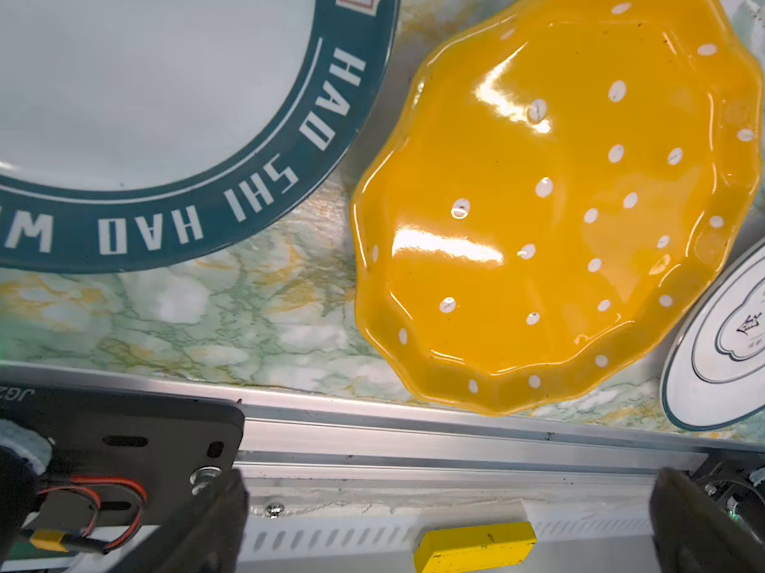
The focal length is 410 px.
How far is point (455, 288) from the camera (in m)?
0.201
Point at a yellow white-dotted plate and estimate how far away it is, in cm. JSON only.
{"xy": [554, 197], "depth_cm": 19.4}
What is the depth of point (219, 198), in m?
0.141
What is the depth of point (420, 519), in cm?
29.7
